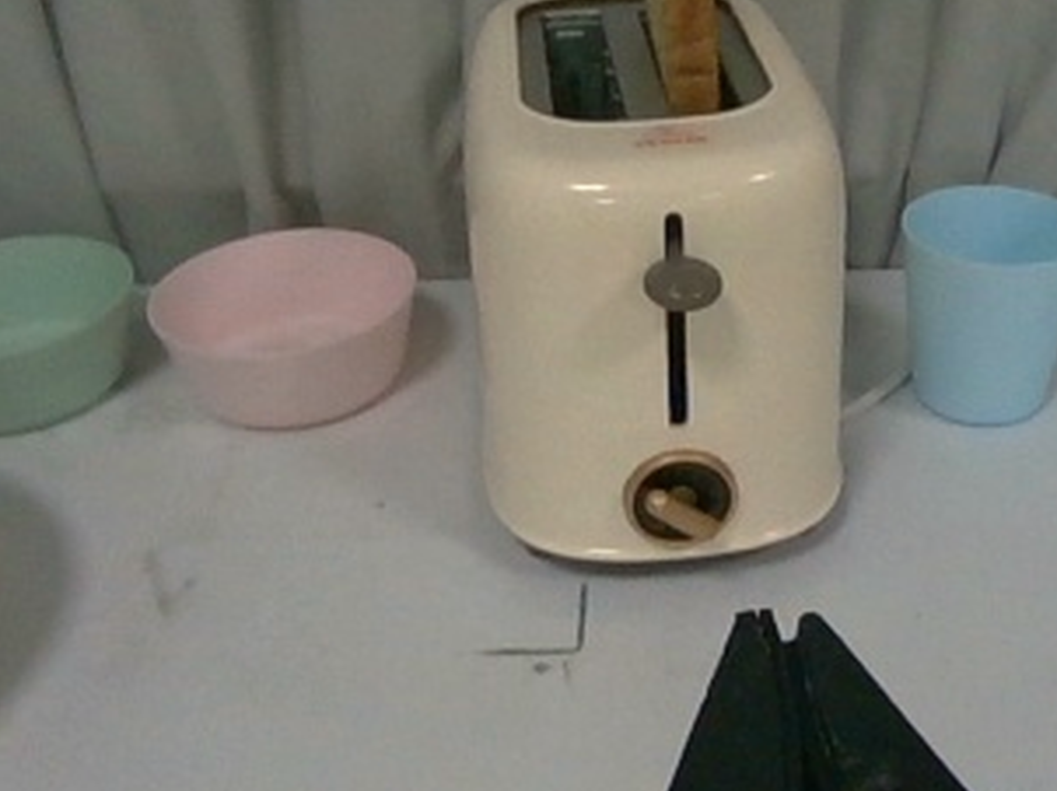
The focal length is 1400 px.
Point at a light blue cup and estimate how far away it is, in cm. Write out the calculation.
Pixel: (995, 243)
Edge pixels: (997, 187), (997, 425)
Size in the image = 425 − 187 = 238 px
Real size ≈ 10.4 cm
Distance from the camera = focal length × real size ÷ size in the image = 1400 × 10.4 ÷ 238 = 61.2 cm
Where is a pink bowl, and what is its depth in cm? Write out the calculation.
Pixel: (278, 313)
Edge pixels: (152, 327), (407, 327)
Size in the image = 407 − 152 = 255 px
Real size ≈ 11.4 cm
Distance from the camera = focal length × real size ÷ size in the image = 1400 × 11.4 ÷ 255 = 62.6 cm
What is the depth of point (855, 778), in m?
0.079
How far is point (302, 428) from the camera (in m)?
0.604
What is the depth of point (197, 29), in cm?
63.8
